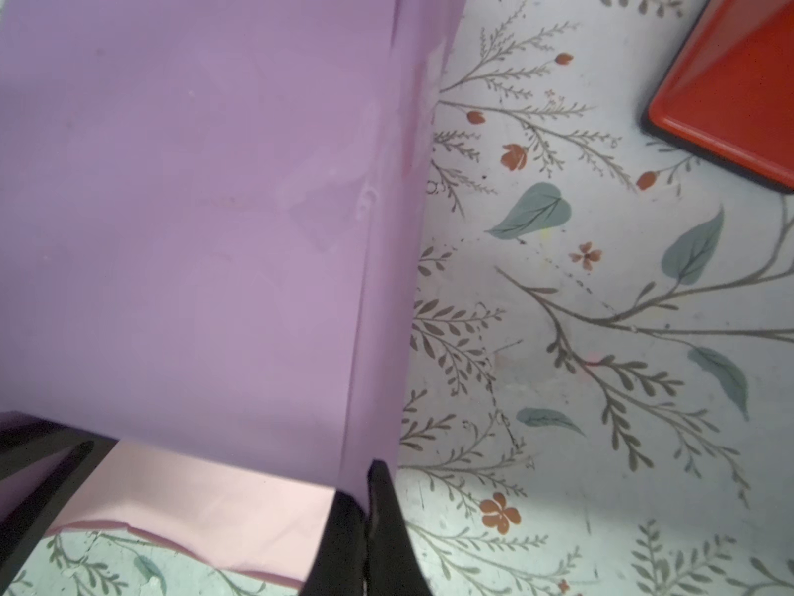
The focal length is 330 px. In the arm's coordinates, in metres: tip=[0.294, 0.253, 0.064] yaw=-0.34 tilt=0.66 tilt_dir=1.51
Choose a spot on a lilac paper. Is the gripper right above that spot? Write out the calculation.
Lilac paper: at (168, 294)
Spot straight below the gripper: (386, 437)
Error right in the image ≈ -0.042 m
Error up in the image ≈ 0.046 m
Image right, in the arm's axes = (cos(yaw), sin(yaw)) = (cos(-0.34), sin(-0.34)) = (0.943, -0.333)
Image up, in the arm's axes = (-sin(yaw), cos(yaw)) = (0.333, 0.943)
Move = error right × image right + error up × image up = -0.042 × (0.943, -0.333) + 0.046 × (0.333, 0.943) = (-0.024, 0.057) m
Goal = tip + move = (0.294, 0.253) + (-0.024, 0.057) = (0.270, 0.310) m
Length of the move = √((-0.024)² + 0.057²) = 0.062 m
Lined up (within 0.02 m)? 0.062 ≥ 0.02, so no
